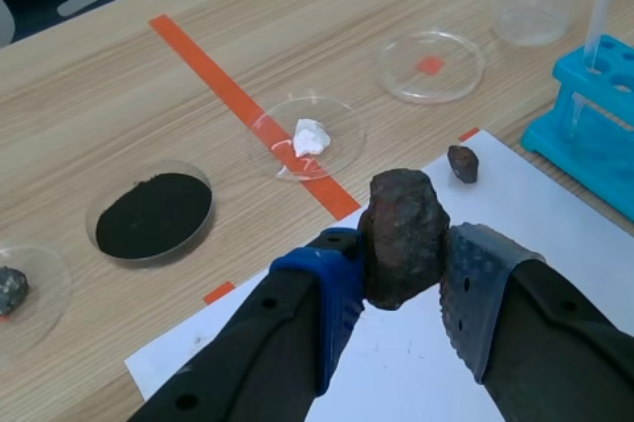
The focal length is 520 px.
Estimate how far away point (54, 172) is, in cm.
39.4
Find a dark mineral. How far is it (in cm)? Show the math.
Pixel: (403, 225)
Endpoints: (363, 239), (445, 239)
Span in the image = 445 - 363 = 82 px
True span ≈ 2.1 cm
Distance = focal length × true span / span in the image = 520 × 2.1 / 82 = 13.3 cm
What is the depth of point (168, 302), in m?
0.323
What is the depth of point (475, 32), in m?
0.461
